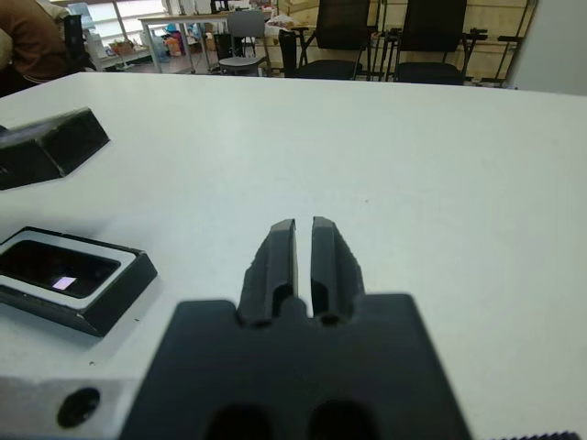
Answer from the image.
How far does pixel x=27, y=216 lie from the point of view of this shot (metres)? 0.24 m
Checking: how far is pixel x=452, y=38 from my camera right now (metres)? 1.97 m
Estimate the distance from the camera to pixel x=222, y=272. In metres, please. 0.18 m
At what distance from the camera does pixel x=344, y=19 appear (metres)? 2.12 m
Measure the straight-line distance from pixel x=564, y=23 to pixel x=27, y=216. In metres, please. 2.78 m
How far are pixel x=452, y=38 and pixel x=344, y=19 from each other (metres)? 0.83 m
Pixel x=265, y=16 is how far from the camera (metres)? 2.38 m
What's the straight distance from pixel x=437, y=52 over to pixel x=265, y=16 (metres)? 1.49 m
